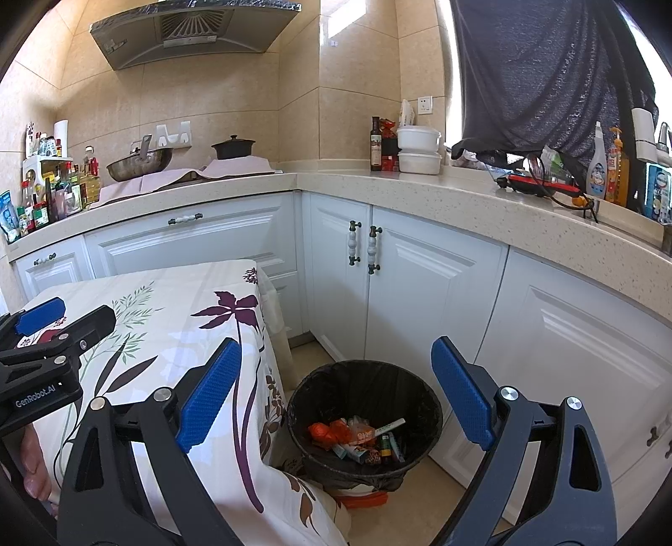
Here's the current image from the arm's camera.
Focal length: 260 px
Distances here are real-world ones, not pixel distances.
[INFO] Euclidean distance pixel column 343, row 345 to pixel column 277, row 90: 54 inches.
[INFO] pixel column 192, row 385 camera depth: 3 inches.
[INFO] proximity winner pixel column 343, row 345 vs pixel column 277, row 90: Pixel column 343, row 345.
[INFO] pixel column 408, row 354 range from camera: 24 inches.
[INFO] pixel column 289, row 274 camera range: 40 inches.
